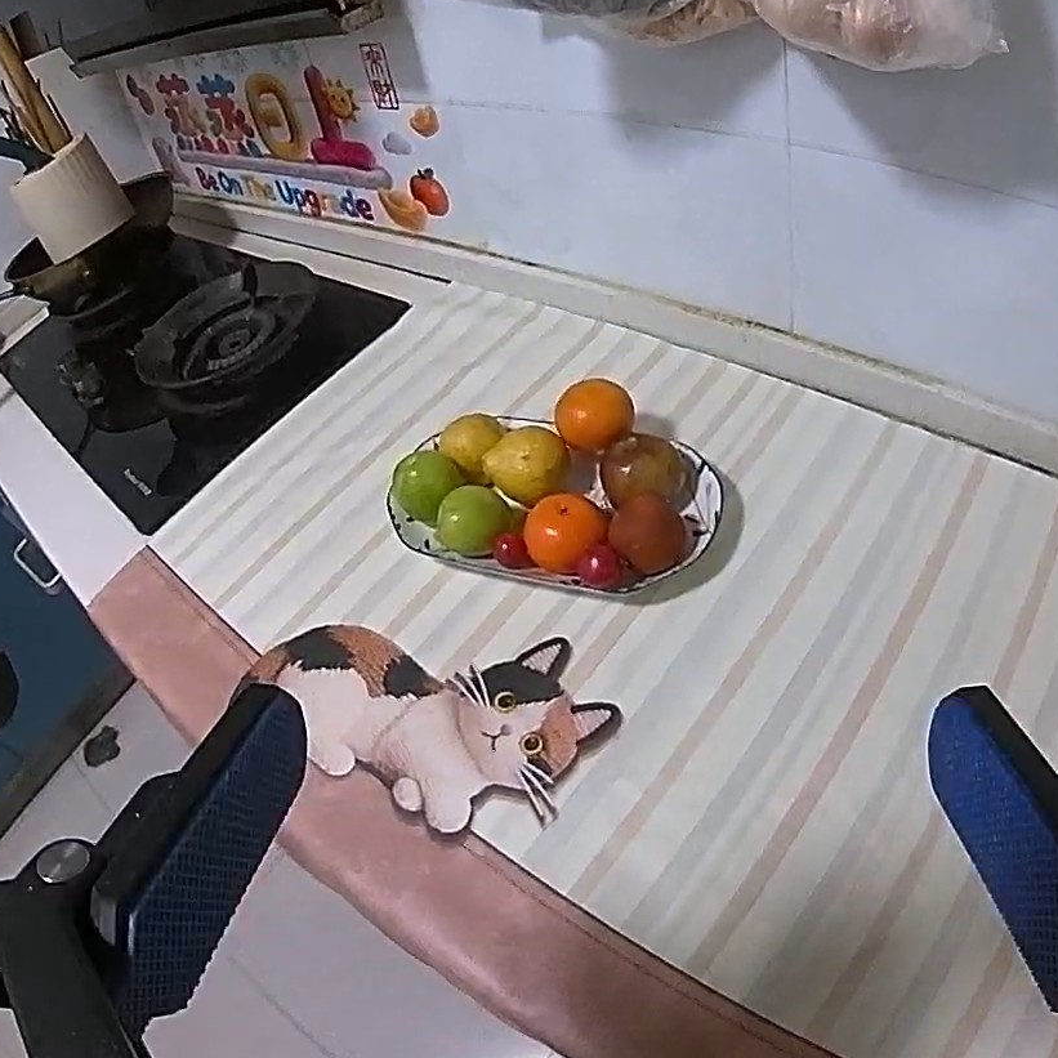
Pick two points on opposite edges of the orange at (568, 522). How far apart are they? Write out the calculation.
Actual size: about 6.0 cm
Endpoints: (533, 559), (590, 500)
Apparent size = sqrt((590 - 533)^2 + (559 - 500)^2) = 82 px
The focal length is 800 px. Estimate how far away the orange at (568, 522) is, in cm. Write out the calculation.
Distance = focal length * actual size / apparent size = 800 * 6.0 / 82 = 58.5 cm
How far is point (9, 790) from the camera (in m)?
1.239
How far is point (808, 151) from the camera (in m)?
0.561
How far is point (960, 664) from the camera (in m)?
0.504
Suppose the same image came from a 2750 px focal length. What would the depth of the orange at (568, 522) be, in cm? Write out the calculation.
Distance = focal length * actual size / apparent size = 2750 * 6.0 / 82 = 201.2 cm
